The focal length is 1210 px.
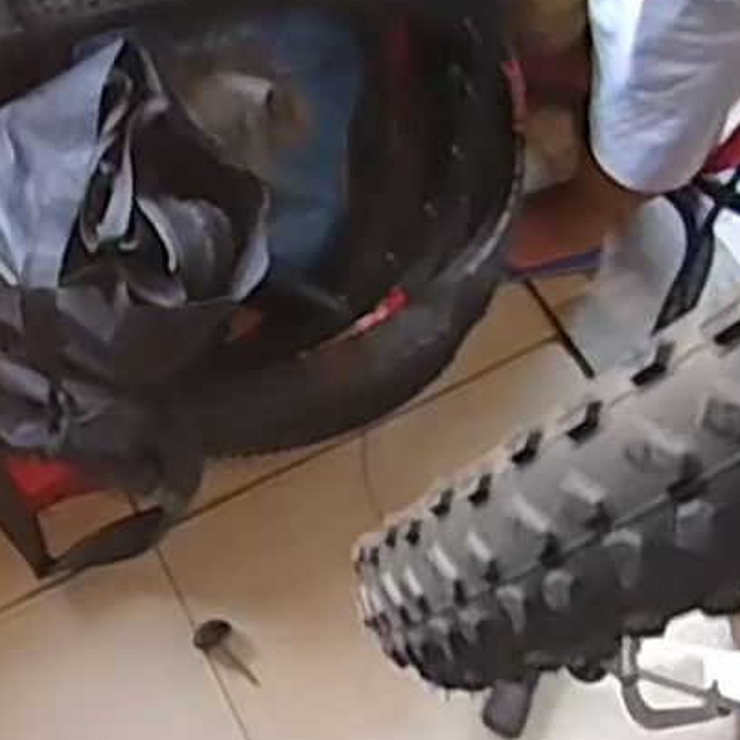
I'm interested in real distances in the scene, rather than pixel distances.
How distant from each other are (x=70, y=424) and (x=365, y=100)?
0.439 meters

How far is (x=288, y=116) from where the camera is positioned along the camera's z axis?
1.159 m

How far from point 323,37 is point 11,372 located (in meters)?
0.463

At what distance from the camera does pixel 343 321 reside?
48.02 inches

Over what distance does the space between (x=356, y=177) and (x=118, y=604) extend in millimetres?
560

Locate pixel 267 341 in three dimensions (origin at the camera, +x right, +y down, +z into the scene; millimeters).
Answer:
(-104, -29, 1230)

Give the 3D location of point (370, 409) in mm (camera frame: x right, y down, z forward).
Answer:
(-1, 40, 1294)

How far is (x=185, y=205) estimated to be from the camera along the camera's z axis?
1.083 metres

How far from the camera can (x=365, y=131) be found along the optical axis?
123.1 centimetres

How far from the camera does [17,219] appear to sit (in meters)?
1.003

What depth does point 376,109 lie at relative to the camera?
47.74 inches

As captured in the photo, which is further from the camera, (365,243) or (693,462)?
(365,243)

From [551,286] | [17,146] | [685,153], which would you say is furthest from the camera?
[551,286]

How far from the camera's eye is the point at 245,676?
4.566 ft

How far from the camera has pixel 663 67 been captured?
103.3 centimetres

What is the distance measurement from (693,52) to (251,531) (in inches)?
28.83

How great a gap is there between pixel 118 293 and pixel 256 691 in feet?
1.861

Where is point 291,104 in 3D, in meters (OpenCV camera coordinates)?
(-0.076, -0.260, 1.164)

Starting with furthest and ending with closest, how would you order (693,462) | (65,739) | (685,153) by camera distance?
(65,739) > (685,153) > (693,462)

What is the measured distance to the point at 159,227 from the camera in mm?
1024

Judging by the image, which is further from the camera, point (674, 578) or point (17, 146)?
point (17, 146)

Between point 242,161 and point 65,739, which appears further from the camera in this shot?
point 65,739

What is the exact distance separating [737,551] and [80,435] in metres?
0.937
